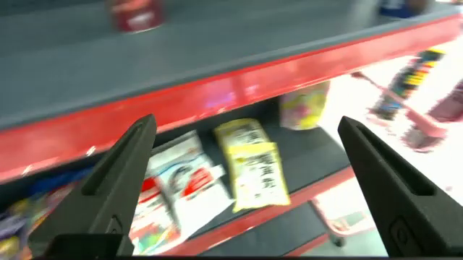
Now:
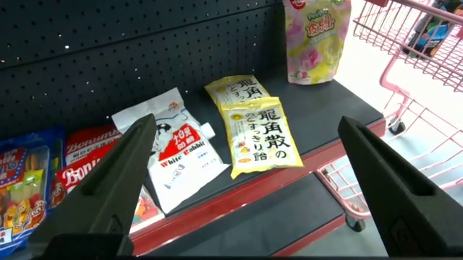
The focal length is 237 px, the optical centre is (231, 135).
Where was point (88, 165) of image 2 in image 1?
hidden
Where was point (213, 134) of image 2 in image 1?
[224, 173]
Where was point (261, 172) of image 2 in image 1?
[257, 208]
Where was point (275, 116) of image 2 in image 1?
[270, 161]
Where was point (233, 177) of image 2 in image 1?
[236, 211]
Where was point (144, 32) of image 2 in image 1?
hidden
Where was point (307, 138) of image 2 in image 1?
[295, 179]
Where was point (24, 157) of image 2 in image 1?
hidden
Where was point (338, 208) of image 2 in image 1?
[322, 227]
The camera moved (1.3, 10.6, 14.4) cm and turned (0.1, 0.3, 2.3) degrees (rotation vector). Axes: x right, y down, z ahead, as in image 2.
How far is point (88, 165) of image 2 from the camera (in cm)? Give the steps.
Match in image 1: hidden, so can't triangulate
Depth by eye ≈ 40.1 cm
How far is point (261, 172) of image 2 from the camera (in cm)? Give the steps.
Match in image 1: (257, 208)
Lens distortion: small
With the camera's turn undone = (257, 208) rotated by (-0.1, -0.3, -2.3) degrees = (259, 207)
Shift in y = 207 - 172 = 35 px
Pixels from centre = 207 - 135 = 72 px
Depth = (focal length * move down - pixels from centre * move ahead) / shift = (237 * 10.6 - 72 * 14.4) / 35 = (2512.2 - 1036.8) / 35 = 1475.4 / 35 = 42.2 cm
